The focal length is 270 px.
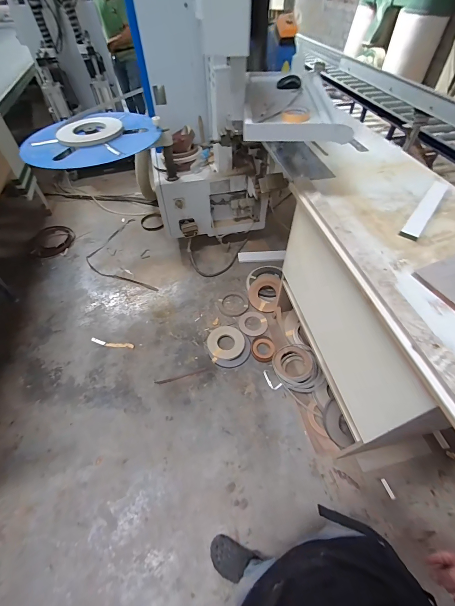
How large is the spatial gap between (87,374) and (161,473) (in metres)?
0.741

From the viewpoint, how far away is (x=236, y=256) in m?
2.273

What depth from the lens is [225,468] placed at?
1329 millimetres

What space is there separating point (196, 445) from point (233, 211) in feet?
5.432

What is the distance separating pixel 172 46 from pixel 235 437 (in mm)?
2379

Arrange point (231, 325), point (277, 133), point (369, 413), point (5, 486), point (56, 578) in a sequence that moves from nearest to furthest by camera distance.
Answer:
point (277, 133) < point (369, 413) < point (56, 578) < point (5, 486) < point (231, 325)

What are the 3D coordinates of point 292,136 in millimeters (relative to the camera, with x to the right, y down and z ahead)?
(209, -536, 867)

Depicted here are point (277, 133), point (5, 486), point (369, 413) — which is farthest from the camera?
point (5, 486)

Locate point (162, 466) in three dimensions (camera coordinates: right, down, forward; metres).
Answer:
(-0.325, 0.814, 1.345)

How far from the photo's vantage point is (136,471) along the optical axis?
133.7 centimetres

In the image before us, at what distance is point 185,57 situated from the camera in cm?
174.7

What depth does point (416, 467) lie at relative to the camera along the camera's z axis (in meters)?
1.310

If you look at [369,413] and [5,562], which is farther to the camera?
[5,562]

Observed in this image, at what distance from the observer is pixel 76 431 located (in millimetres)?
1445

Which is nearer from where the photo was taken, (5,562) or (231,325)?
(5,562)

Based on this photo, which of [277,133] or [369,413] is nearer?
[277,133]

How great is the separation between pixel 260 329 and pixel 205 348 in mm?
391

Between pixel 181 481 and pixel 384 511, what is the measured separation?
0.956m

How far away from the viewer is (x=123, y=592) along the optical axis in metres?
1.082

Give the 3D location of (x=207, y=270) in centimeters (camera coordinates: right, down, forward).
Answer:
(-15.7, -26.2, 214.6)

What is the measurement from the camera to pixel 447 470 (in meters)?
1.302

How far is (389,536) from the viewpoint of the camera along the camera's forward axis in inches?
45.41

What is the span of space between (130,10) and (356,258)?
203.5 centimetres
